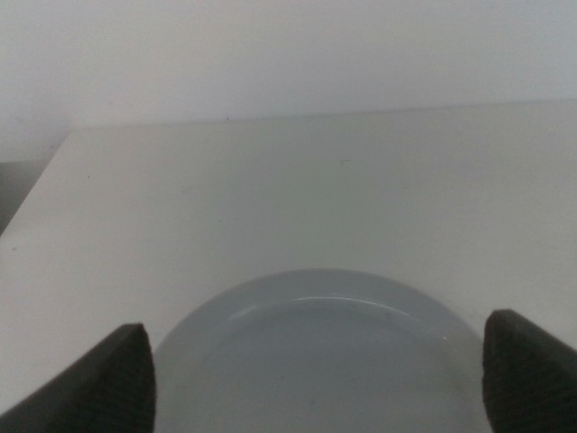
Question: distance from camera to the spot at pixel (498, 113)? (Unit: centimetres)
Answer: About 60.5 cm.

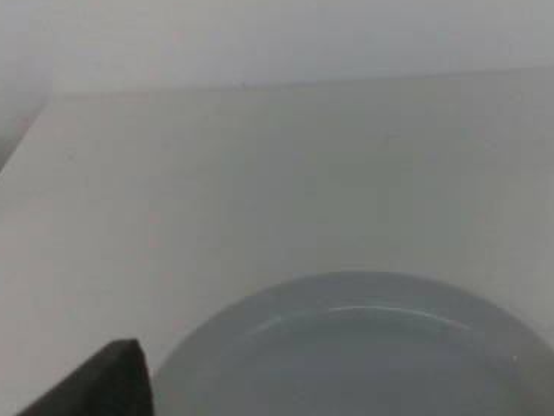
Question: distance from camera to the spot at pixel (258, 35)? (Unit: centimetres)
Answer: About 59.8 cm.

